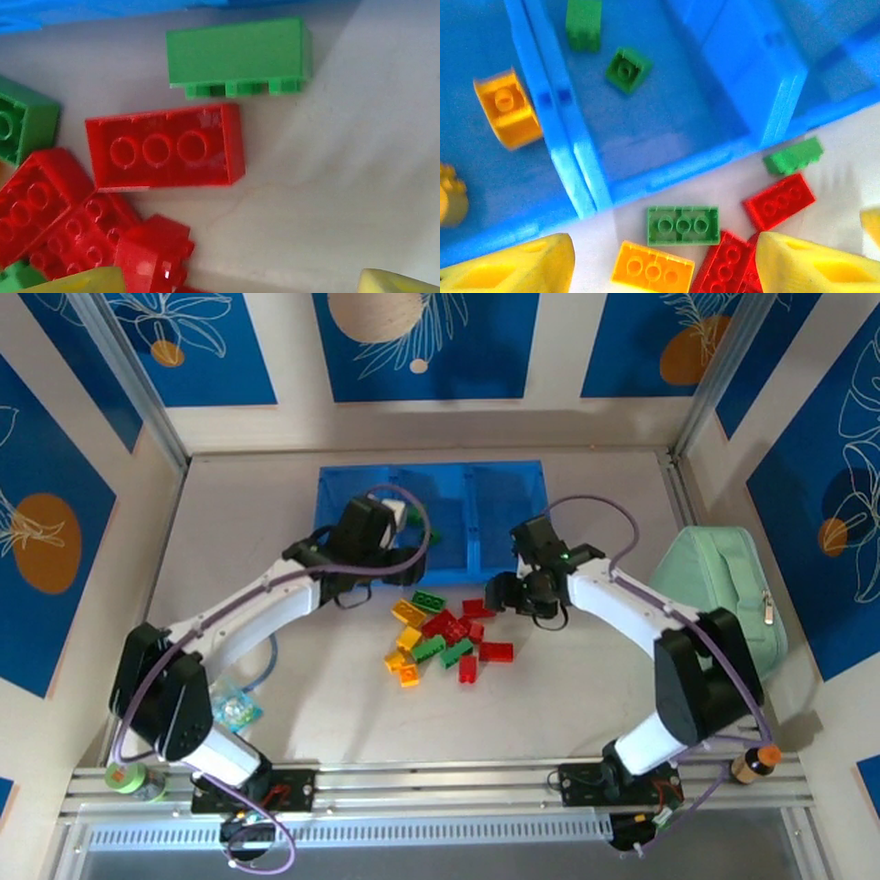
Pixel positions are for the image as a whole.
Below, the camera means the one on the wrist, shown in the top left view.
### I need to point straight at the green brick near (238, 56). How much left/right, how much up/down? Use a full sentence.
Centering the claw on the green brick near (238, 56) means moving it 1 millimeter left and 49 millimeters up.

